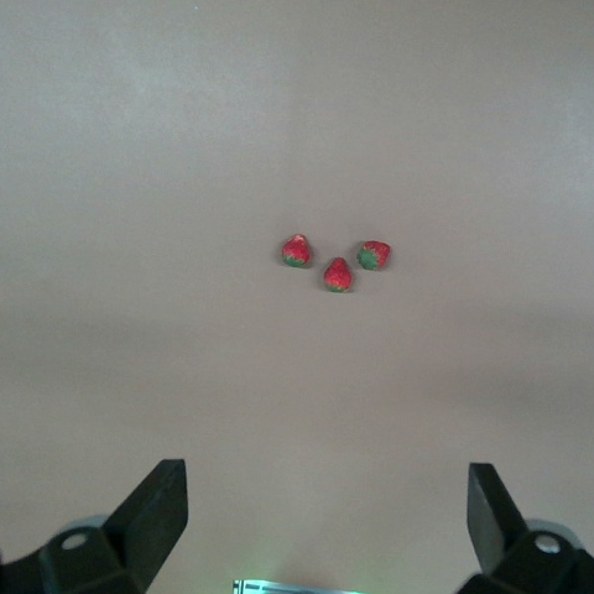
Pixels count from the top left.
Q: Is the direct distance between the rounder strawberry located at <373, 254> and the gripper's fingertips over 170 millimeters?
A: Yes.
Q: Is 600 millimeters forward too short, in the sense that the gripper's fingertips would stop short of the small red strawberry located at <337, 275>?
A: No.
